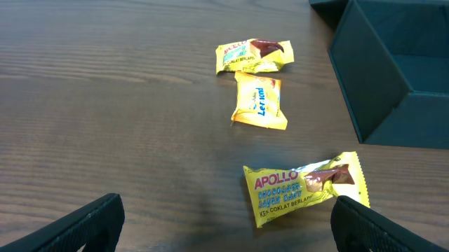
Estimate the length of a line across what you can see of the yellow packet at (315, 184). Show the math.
Actual span ≈ 9.6 cm
Opposite edges: (251, 196), (362, 176)
Apparent span = √((362 − 251)² + (196 − 176)²) = 113 px
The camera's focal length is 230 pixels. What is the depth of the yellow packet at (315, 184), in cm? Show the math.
Depth = focal length × actual span ÷ apparent span = 230 × 9.6 ÷ 113 = 19.5 cm
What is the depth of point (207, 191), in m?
0.215
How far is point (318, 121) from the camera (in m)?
0.270
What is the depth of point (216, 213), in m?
0.202
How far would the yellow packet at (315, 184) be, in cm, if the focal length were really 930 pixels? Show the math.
Depth = focal length × actual span ÷ apparent span = 930 × 9.6 ÷ 113 = 79.0 cm
